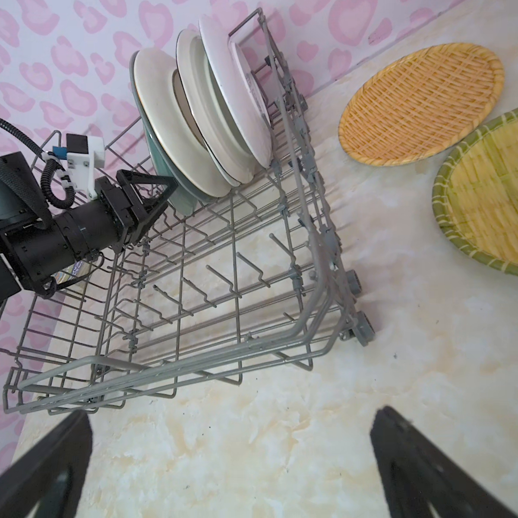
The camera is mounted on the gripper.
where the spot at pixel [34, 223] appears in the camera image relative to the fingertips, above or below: above
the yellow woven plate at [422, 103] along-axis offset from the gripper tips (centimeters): 35.7
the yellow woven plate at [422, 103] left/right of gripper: right
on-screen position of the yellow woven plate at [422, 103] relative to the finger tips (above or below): above
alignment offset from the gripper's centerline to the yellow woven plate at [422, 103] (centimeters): right 25.6, then up 8.9
